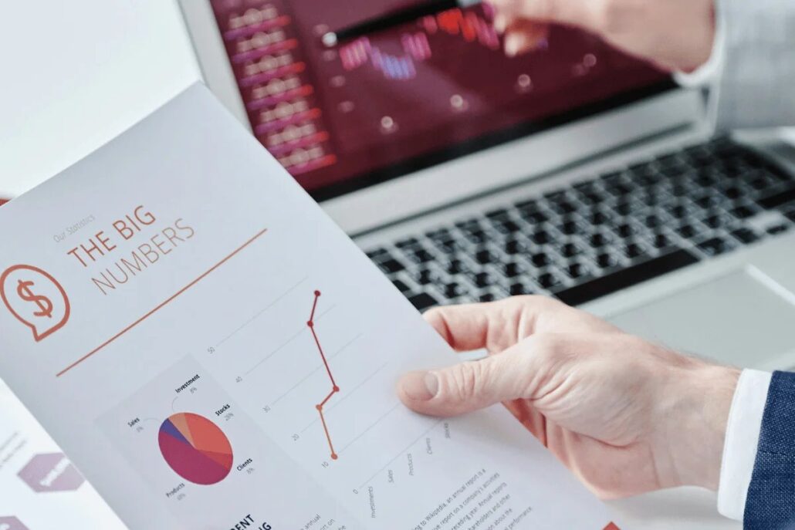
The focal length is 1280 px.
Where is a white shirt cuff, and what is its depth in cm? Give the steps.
Location: (742, 443)
Edges: (729, 518), (754, 371)
Size in the image = sqrt((754 - 729)**2 + (518 - 371)**2) = 149 px
True size ~ 7.2 cm
Distance = focal length * true size / size in the image = 1280 * 7.2 / 149 = 61.9 cm
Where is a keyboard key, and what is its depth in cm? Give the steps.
Location: (627, 278)
Edges: (561, 298), (695, 256)
Size in the image = sqrt((695 - 561)**2 + (298 - 256)**2) = 140 px
True size ~ 8.2 cm
Distance = focal length * true size / size in the image = 1280 * 8.2 / 140 = 75.0 cm
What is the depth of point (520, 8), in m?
0.80
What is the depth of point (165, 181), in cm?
55.9
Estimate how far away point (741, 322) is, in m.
0.71
